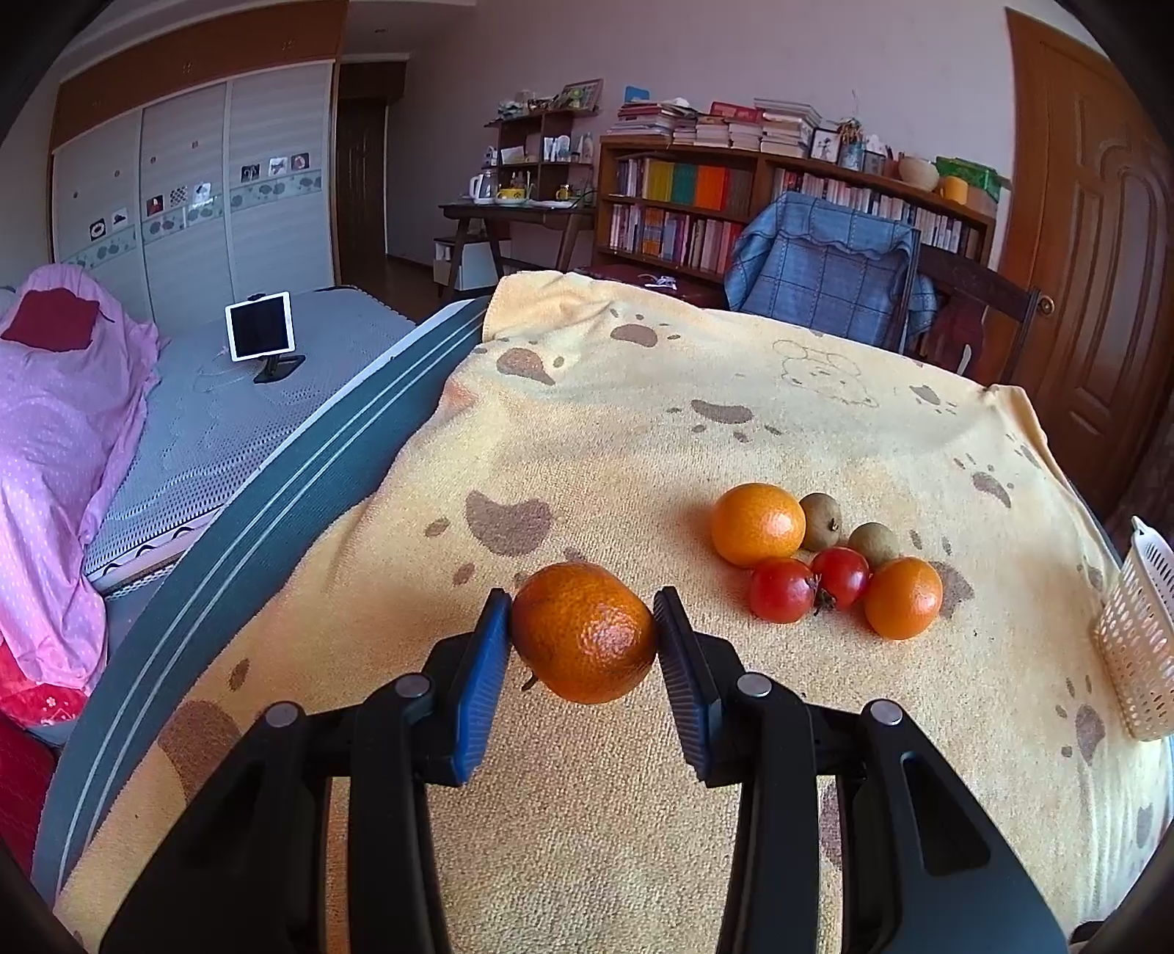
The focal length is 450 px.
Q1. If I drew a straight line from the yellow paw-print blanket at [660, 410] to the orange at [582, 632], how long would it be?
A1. About 7.8 inches.

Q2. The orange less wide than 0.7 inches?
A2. No.

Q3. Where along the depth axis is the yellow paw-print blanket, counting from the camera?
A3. About 10.9 inches.

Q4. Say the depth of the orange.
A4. About 4.0 inches.

